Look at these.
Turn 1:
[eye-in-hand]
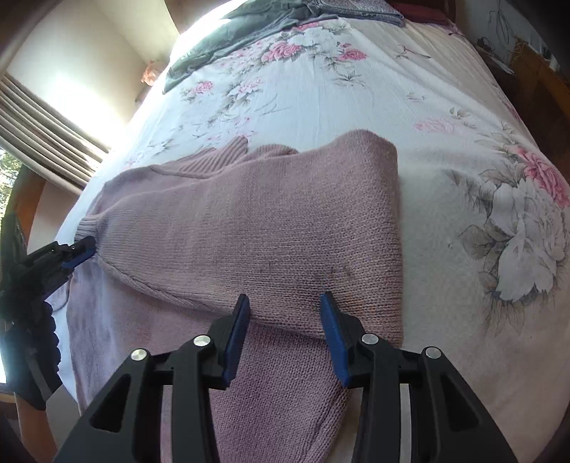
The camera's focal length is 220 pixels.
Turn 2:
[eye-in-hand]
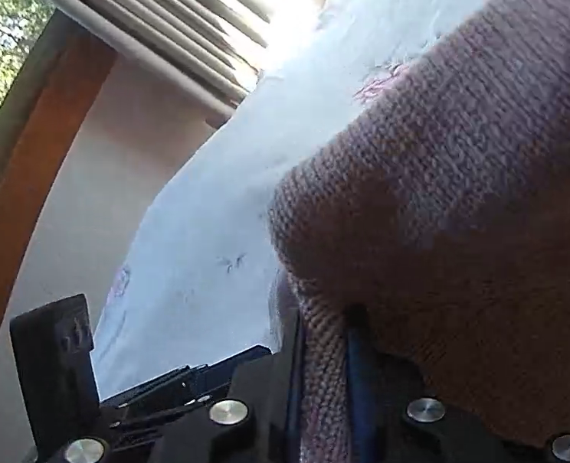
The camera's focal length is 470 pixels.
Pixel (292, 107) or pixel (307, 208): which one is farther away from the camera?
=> pixel (292, 107)
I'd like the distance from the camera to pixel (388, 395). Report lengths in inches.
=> approx. 3.4 inches
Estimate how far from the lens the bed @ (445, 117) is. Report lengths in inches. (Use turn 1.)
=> approx. 9.8 inches
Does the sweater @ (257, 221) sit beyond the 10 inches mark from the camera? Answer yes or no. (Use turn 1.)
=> no
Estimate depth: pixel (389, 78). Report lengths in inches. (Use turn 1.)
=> approx. 14.4 inches
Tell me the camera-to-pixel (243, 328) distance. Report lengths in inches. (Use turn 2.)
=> approx. 18.5 inches
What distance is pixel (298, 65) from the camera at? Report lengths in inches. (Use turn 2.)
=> approx. 30.5 inches
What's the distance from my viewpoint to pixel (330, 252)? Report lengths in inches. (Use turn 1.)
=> approx. 4.8 inches
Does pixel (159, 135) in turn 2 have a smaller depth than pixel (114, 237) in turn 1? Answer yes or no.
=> no
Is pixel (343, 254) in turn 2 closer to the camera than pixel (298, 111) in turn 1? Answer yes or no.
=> yes
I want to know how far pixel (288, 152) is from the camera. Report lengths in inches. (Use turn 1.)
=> approx. 7.7 inches
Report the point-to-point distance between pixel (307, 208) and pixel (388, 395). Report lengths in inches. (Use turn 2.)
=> approx. 1.9 inches
